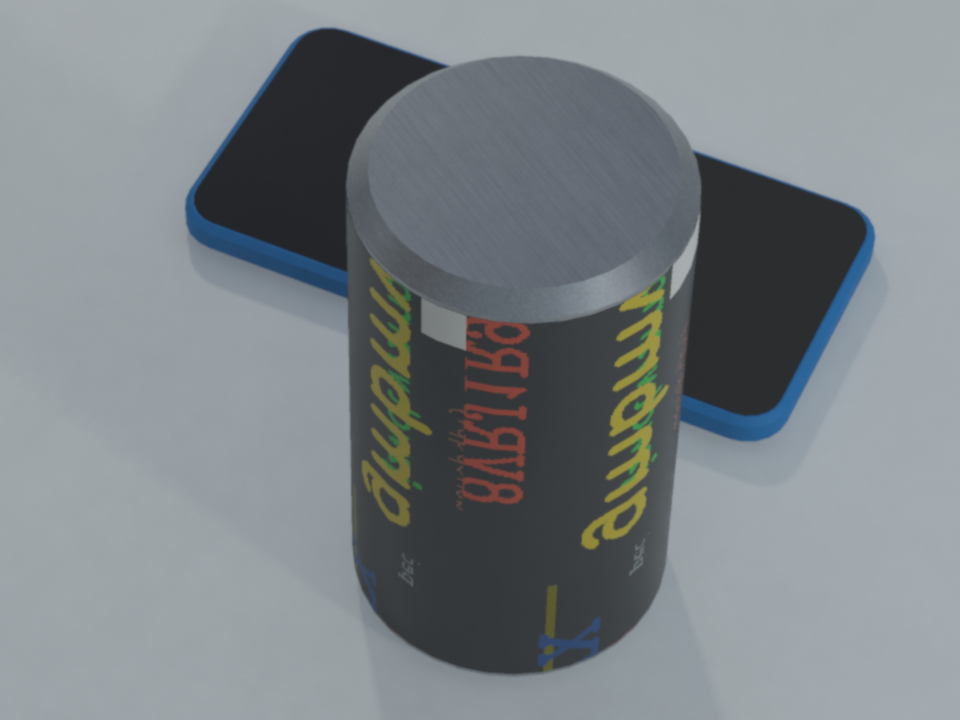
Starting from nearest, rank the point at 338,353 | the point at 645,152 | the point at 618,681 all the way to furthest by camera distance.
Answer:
the point at 645,152, the point at 618,681, the point at 338,353

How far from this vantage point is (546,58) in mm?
681

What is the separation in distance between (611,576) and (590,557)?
1.2 cm

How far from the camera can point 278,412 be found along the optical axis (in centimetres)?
78.1

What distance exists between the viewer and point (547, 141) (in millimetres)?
667

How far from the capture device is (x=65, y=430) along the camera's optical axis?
30.59 inches

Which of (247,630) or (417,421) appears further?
(247,630)

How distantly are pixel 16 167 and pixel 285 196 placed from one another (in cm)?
6.5

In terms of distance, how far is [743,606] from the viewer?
29.55 inches

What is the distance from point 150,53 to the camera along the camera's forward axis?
84.9 cm

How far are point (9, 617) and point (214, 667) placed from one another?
0.147ft

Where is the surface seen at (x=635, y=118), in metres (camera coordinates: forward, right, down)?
(0.672, 0.029, -0.045)

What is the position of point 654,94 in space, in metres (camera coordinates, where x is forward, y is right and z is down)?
(0.843, 0.041, -0.062)

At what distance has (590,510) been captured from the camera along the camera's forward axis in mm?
695

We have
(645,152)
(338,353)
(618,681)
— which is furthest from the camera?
(338,353)

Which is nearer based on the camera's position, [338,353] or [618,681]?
[618,681]

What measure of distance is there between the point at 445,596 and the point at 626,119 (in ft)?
0.356

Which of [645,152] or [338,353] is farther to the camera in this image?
[338,353]

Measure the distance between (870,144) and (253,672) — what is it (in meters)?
0.203

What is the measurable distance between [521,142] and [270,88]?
6.88 inches

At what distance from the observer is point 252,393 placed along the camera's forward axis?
0.784 metres

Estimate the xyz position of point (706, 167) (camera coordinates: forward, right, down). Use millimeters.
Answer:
(818, 52, -44)

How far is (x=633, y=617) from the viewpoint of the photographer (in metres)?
0.738
